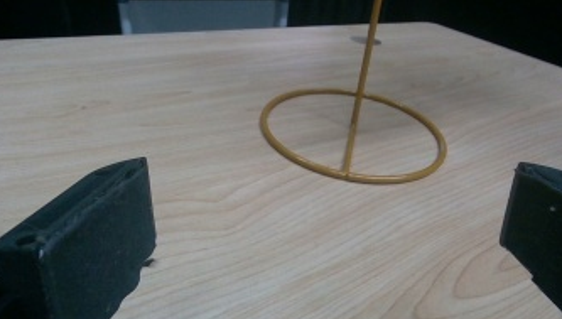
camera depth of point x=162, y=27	67.5 inches
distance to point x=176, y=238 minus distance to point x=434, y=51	-14.3 inches
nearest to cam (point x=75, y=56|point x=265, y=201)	Point x=265, y=201
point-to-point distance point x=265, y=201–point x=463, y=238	4.8 inches
